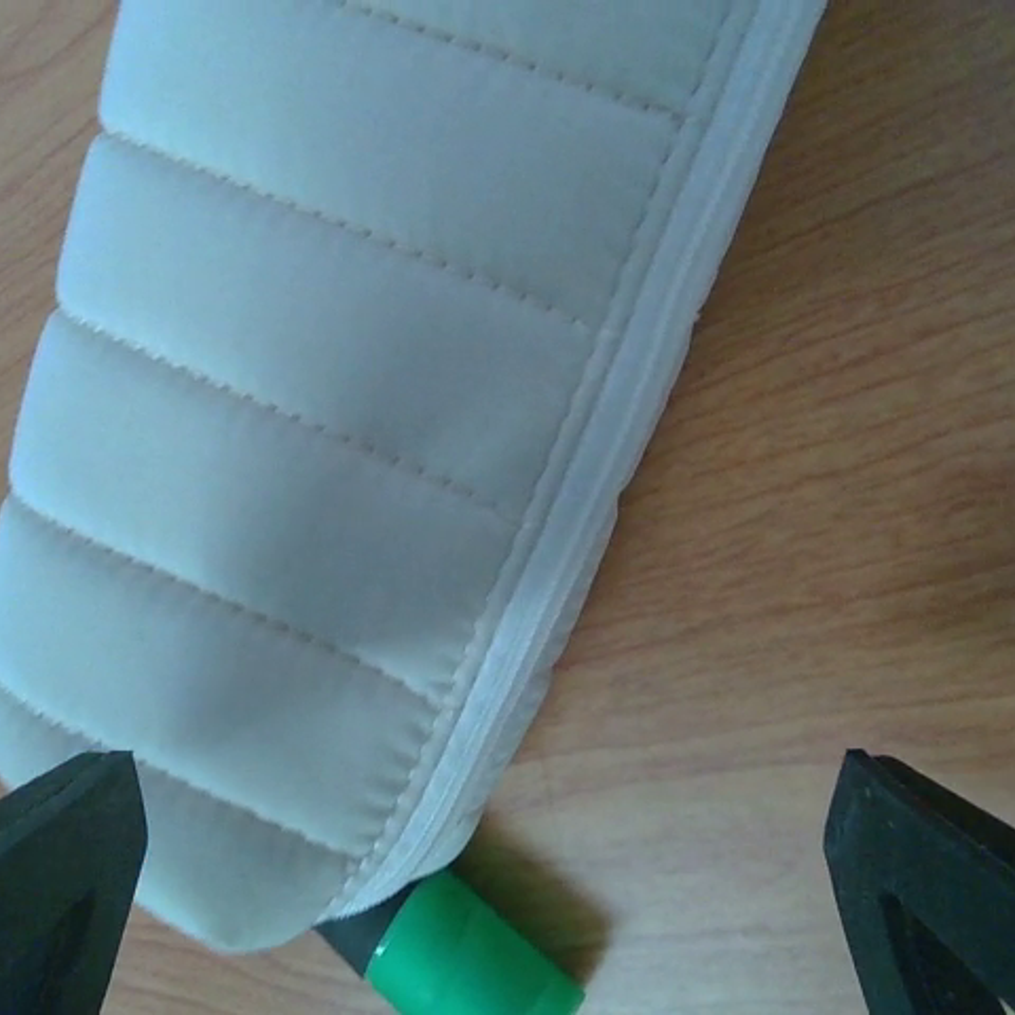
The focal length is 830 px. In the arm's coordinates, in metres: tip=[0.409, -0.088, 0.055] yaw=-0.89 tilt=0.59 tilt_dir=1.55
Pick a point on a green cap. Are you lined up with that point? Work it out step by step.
Green cap: pixel (447, 956)
Going straight down, the gripper lands at: (609, 695)
Gap right in the picture ≈ -0.022 m
Gap up in the picture ≈ -0.043 m
Picture right, in the arm's axes = (cos(yaw), sin(yaw)) = (cos(-0.89), sin(-0.89)) = (0.629, -0.777)
Picture up, in the arm's axes = (-sin(yaw), cos(yaw)) = (0.777, 0.629)
Move = gap right * picture right + gap up * picture up = -0.022 * (0.629, -0.777) + (-0.043) * (0.777, 0.629) = (-0.047, -0.010) m
Goal = tip + move = (0.409, -0.088) + (-0.047, -0.010) = (0.362, -0.098) m
Length of the move = sqrt((-0.047)^2 + (-0.010)^2) = 0.048 m
Lined up (within 0.02 m)? 0.048 >= 0.02, so no
